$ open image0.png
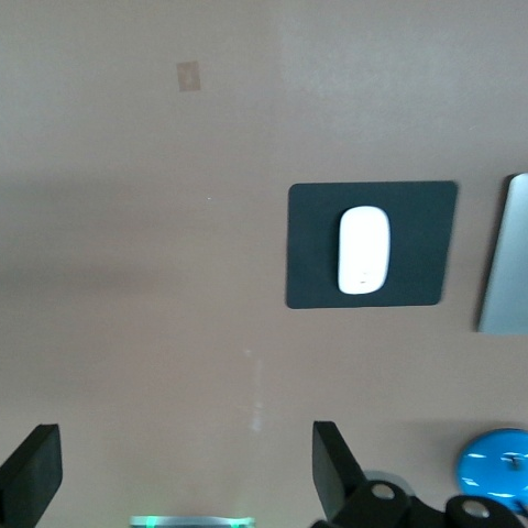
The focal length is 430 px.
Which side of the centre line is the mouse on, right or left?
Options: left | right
right
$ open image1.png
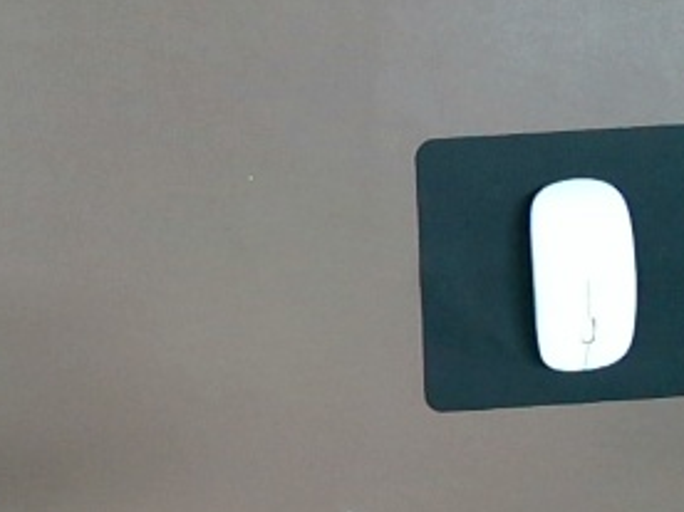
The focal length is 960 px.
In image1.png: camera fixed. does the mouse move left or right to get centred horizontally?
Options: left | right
left
